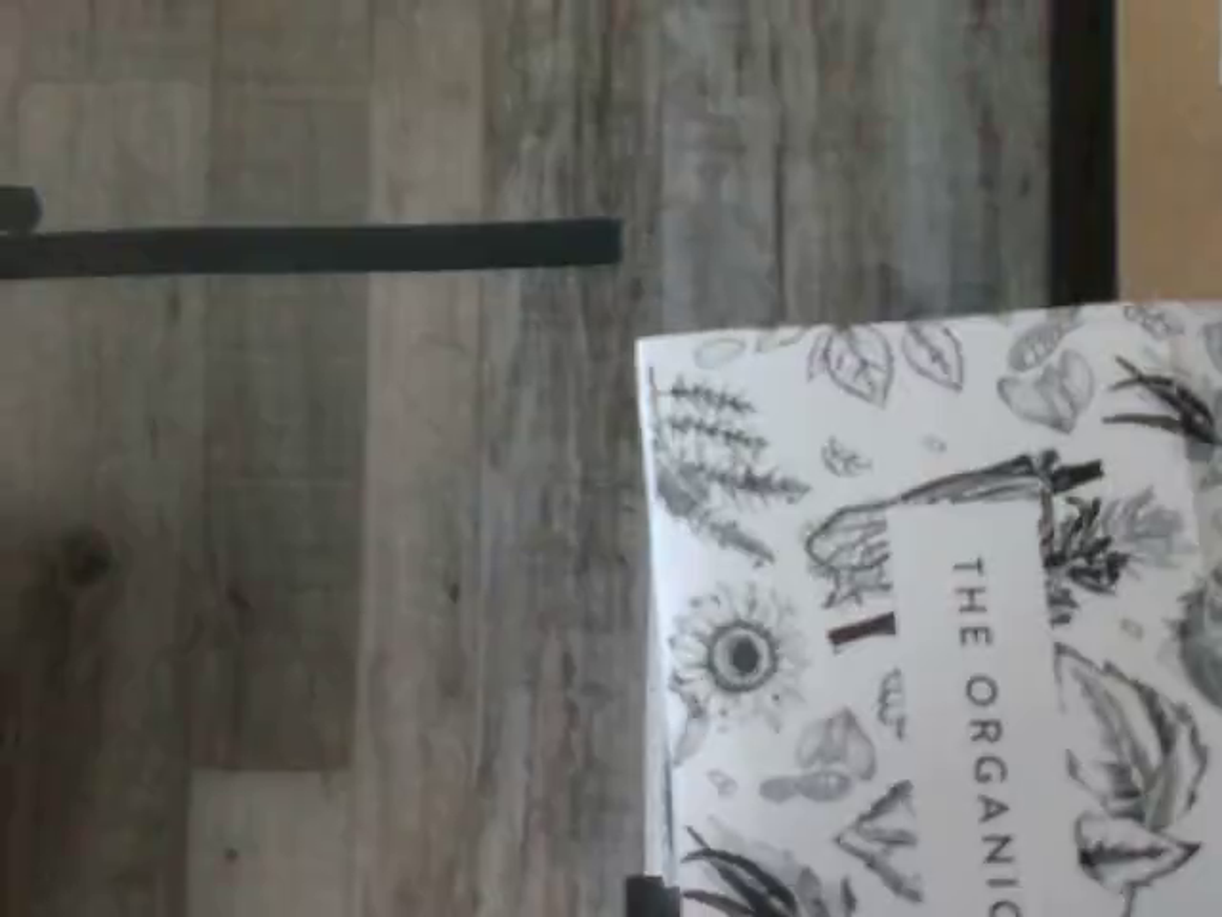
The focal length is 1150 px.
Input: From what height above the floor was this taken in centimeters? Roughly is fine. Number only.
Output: 45
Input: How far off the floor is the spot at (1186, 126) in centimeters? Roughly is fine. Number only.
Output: 7
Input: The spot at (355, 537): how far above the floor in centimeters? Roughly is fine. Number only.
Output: 0
